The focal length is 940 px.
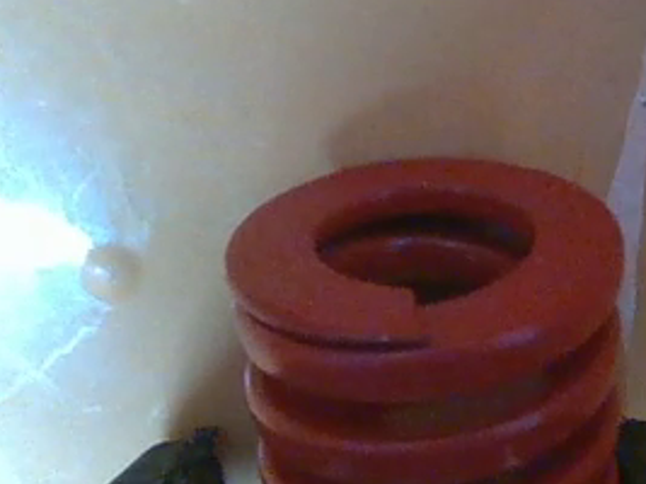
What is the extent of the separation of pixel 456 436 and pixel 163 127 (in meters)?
0.037

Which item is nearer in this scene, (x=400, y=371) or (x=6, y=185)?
(x=400, y=371)

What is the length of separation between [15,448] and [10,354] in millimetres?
11

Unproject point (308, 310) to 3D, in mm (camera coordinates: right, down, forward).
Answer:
(-1, 5, 70)

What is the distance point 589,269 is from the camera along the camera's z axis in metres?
0.071

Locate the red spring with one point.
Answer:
(427,284)

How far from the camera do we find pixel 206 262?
0.090 metres

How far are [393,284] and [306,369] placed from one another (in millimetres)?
17

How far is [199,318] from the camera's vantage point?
0.093m

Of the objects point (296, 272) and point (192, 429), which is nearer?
point (296, 272)

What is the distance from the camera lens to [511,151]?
0.278 ft

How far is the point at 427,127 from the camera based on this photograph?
3.30 inches

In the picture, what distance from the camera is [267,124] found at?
0.276ft

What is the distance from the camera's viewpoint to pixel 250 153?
8.5 cm

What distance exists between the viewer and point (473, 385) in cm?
6.7

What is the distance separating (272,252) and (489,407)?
0.021 meters

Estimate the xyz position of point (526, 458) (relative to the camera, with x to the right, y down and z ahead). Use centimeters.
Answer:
(1.5, 1.6, 7.0)
